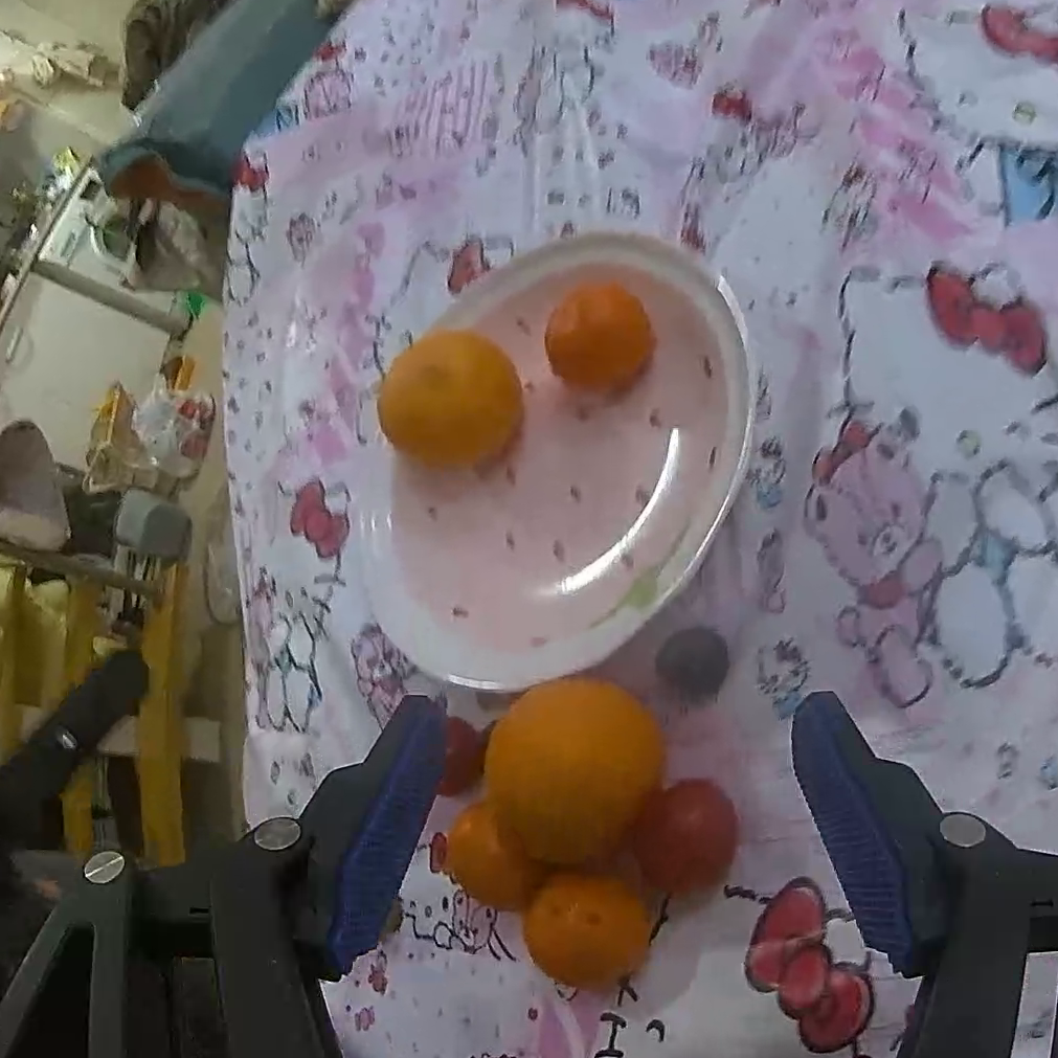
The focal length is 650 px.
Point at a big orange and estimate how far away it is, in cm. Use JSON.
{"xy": [573, 771], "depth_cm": 18.2}
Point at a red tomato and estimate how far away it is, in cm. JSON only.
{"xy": [685, 834], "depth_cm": 18.2}
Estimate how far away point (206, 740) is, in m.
1.25
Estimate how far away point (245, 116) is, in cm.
41.5
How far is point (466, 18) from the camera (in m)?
0.40
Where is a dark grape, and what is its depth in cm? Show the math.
Position in the image: (691, 661)
Edges: (681, 629), (706, 702)
Size in pixels = sqrt((706 - 681)**2 + (702 - 629)**2) = 77 px
Actual size ~ 2.6 cm
Distance from the camera = focal length * actual size / size in pixels = 650 * 2.6 / 77 = 21.9 cm
